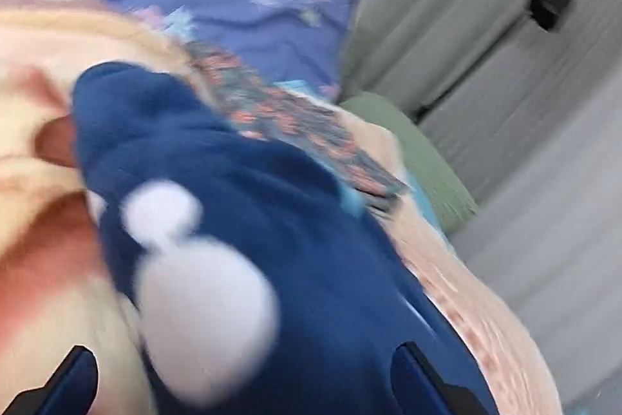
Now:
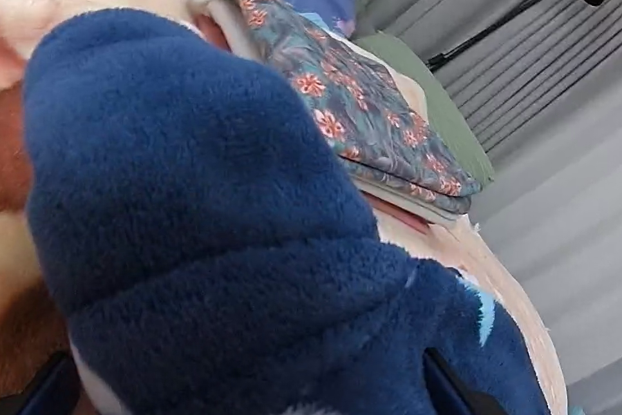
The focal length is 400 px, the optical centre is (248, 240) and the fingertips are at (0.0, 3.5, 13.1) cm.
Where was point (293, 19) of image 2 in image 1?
[246, 80]
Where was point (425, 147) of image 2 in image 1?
[350, 160]
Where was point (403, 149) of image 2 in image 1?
[323, 158]
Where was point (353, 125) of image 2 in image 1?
[270, 139]
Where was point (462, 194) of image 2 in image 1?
[388, 194]
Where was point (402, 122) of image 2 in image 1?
[331, 144]
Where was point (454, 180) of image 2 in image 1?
[378, 183]
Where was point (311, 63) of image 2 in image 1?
[249, 105]
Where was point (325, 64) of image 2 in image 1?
[263, 107]
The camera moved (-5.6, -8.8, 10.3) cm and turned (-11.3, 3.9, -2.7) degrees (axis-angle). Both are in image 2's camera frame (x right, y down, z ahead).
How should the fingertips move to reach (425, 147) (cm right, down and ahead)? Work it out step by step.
Match in image 1: (350, 160)
Lens distortion: too large to triangulate
Depth ~ 30.0 cm
Right of the camera ~ 14.5 cm
Down from the camera ~ -7.6 cm
From the fingertips = (right, down, depth) - fingertips = (14.5, -7.6, 30.0) - (0.0, 3.5, 13.1) = (14.5, -11.1, 16.9) cm
Between the fingers? no
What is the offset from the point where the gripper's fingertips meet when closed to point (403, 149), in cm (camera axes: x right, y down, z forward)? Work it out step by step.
Match in image 1: (323, 158)
Lens distortion: too large to triangulate
Depth ~ 26.6 cm
Right of the camera ~ 11.1 cm
Down from the camera ~ -6.5 cm
From the fingertips = (right, down, depth) - fingertips = (11.1, -6.5, 26.6) - (0.0, 3.5, 13.1) = (11.1, -10.0, 13.5) cm
Between the fingers? no
